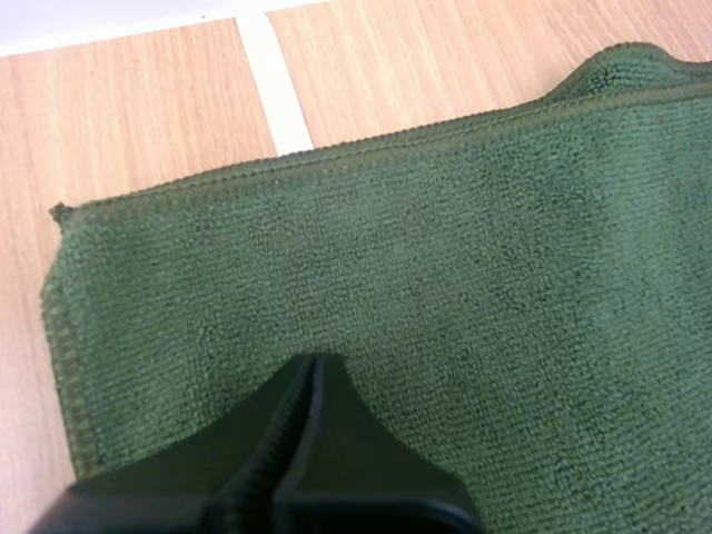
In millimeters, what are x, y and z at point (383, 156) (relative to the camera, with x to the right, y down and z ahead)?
(7, -37, 146)

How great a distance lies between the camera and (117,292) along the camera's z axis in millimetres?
125

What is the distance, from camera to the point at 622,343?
0.448ft

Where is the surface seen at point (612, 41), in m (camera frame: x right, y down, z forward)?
(0.095, -0.085, 0.164)

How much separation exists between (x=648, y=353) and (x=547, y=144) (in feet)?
0.246

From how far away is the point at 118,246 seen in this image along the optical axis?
12.8 cm

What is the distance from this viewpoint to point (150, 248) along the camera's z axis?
0.130m

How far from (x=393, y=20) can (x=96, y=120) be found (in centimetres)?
10.6

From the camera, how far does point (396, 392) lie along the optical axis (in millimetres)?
127

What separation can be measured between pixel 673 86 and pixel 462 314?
0.120m

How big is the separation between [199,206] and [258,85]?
46mm

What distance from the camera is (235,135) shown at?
0.139 metres

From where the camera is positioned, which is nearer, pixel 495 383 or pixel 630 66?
pixel 495 383

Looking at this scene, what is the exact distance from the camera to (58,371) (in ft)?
0.390

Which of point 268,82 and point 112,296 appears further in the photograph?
point 268,82

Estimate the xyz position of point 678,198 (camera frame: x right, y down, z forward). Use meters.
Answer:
(0.112, -0.023, 0.152)

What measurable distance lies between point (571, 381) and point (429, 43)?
12.4 cm

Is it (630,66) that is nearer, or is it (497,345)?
(497,345)

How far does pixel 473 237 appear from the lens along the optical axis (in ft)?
0.465

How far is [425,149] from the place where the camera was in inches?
5.84
